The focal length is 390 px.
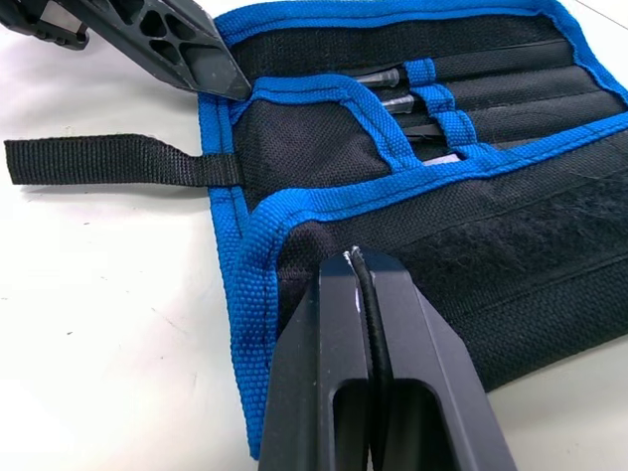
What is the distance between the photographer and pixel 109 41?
0.135 m

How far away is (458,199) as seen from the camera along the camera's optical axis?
11.2cm

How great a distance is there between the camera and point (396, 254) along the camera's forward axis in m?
0.102

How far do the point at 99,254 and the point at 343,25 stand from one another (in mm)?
121

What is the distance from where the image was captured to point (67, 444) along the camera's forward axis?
0.089 m

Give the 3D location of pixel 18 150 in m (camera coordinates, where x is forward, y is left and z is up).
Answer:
(0.124, 0.095, 0.027)

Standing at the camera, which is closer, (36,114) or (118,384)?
(118,384)

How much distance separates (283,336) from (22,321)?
8.2 centimetres

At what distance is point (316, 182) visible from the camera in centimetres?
11.9

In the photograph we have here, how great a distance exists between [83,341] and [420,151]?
116 mm

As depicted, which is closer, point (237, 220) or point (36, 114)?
point (237, 220)

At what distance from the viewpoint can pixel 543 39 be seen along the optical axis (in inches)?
6.69

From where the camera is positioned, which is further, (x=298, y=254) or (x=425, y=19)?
(x=425, y=19)

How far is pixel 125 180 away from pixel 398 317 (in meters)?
0.102

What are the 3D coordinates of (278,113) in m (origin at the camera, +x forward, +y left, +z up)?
(0.135, 0.012, 0.042)

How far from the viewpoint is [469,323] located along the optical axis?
9.3cm

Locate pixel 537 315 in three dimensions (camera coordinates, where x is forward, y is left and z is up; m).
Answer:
(0.095, -0.054, -0.020)

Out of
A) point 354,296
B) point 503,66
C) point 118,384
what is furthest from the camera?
point 503,66

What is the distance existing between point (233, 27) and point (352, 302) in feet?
0.403

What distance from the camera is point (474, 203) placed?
0.366 feet

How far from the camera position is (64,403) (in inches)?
3.70

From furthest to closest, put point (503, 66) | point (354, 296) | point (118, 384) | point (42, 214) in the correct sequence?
point (503, 66), point (42, 214), point (118, 384), point (354, 296)
